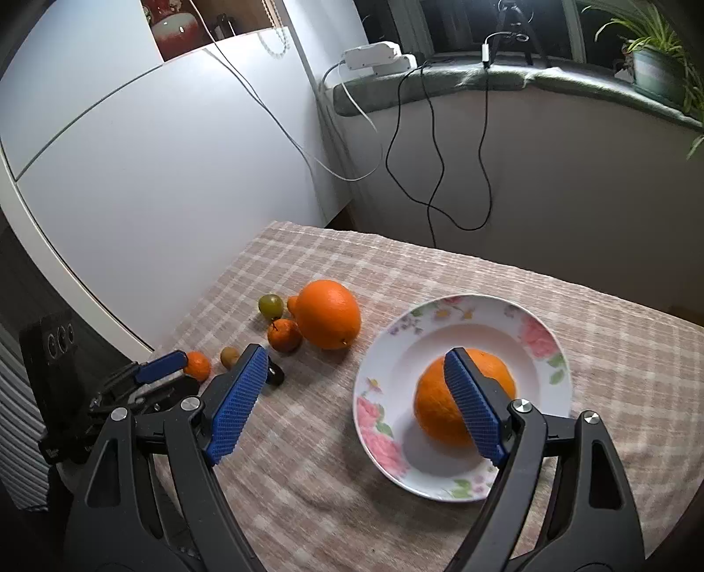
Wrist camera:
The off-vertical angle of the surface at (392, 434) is 56 deg.
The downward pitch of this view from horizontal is 44 deg.
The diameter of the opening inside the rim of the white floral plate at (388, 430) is 166 mm.
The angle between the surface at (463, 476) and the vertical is 56 deg.
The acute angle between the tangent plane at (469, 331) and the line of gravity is 58 deg.
